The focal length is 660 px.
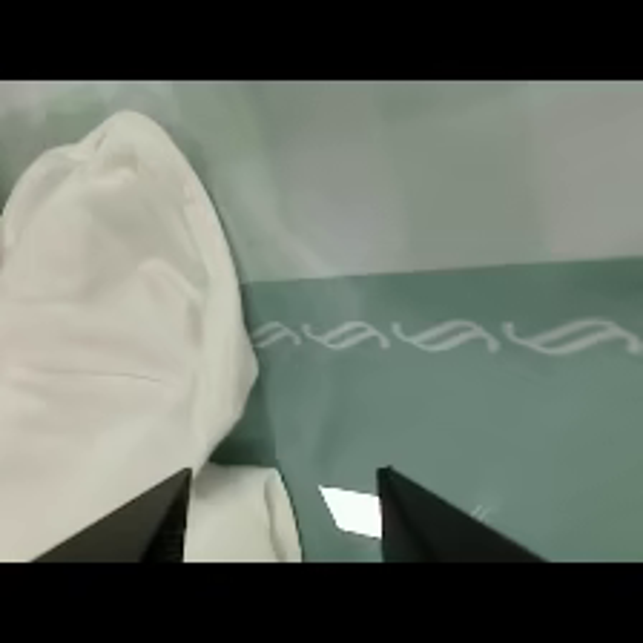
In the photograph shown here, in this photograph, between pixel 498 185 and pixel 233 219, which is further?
pixel 233 219

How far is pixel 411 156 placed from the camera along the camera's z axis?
7.60 inches

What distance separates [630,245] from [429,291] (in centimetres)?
5.8

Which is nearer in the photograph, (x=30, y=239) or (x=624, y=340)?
(x=624, y=340)

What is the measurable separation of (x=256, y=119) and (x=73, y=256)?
105 mm

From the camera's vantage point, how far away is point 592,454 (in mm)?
188

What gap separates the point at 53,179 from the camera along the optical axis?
28.6 centimetres

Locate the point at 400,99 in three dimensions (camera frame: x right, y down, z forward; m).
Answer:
(0.035, -0.074, 0.189)

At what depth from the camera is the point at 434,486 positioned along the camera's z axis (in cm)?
22.9

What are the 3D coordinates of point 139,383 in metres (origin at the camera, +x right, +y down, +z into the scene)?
(-0.060, 0.011, 0.282)

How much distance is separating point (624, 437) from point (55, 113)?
258 millimetres

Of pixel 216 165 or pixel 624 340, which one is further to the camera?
pixel 216 165

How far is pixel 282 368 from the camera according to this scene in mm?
257

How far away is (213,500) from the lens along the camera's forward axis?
0.271 metres

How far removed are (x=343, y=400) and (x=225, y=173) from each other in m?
0.094

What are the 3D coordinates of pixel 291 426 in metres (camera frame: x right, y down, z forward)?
(0.005, 0.028, 0.264)

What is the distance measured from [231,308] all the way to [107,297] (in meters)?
0.063

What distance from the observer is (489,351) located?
0.650 feet

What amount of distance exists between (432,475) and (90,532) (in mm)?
125

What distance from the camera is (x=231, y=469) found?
0.927 feet

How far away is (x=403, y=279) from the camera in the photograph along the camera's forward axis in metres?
0.209
